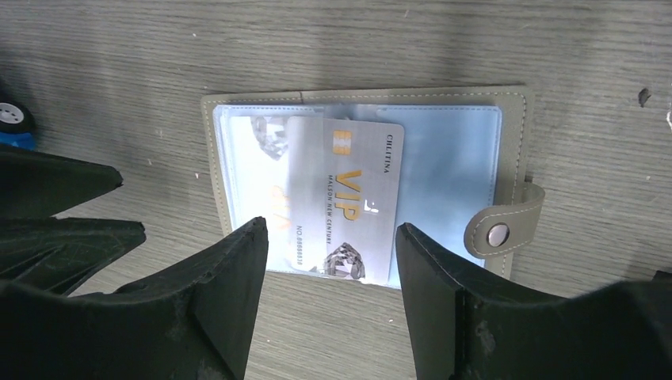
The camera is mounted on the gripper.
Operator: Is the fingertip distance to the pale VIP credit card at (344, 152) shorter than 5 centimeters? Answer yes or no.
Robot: Yes.
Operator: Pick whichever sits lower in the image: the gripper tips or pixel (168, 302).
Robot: Pixel (168, 302).
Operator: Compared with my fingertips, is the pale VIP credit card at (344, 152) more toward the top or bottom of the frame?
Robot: Top.
